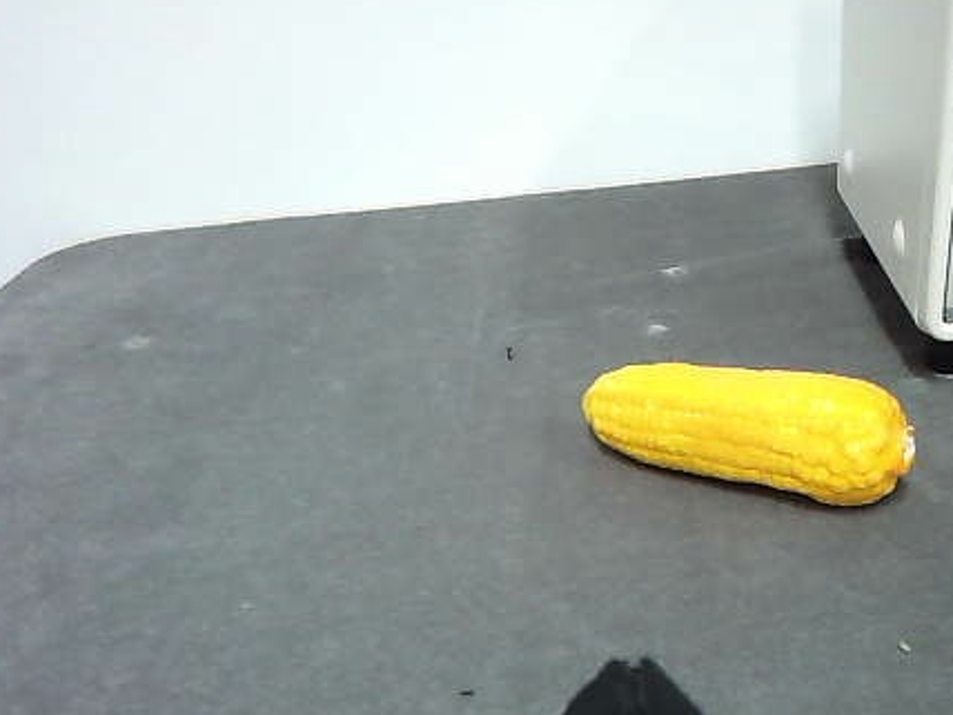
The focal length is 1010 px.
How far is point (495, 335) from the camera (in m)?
0.525
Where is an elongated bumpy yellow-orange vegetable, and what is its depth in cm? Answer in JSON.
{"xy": [827, 437], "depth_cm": 34.8}
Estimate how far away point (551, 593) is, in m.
0.340
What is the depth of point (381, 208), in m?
0.729
